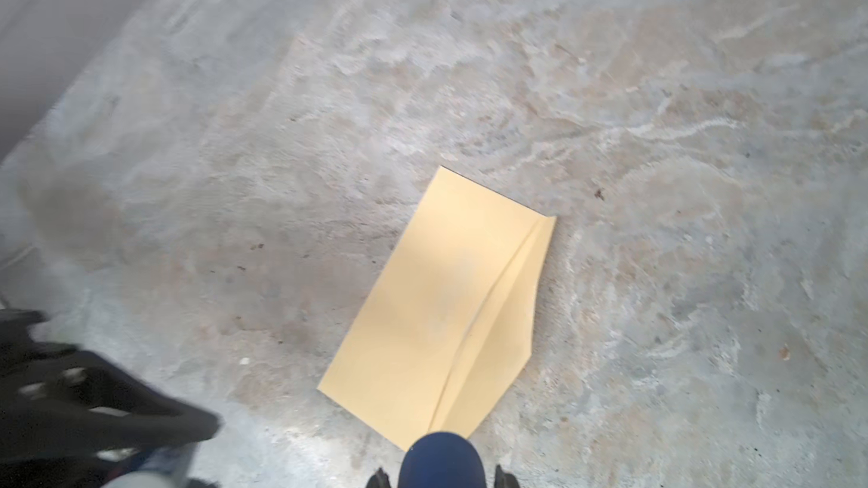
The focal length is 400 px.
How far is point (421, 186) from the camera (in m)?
0.383
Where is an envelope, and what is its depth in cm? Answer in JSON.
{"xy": [432, 355], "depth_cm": 34.2}
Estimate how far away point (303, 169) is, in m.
0.410
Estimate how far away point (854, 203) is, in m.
0.315
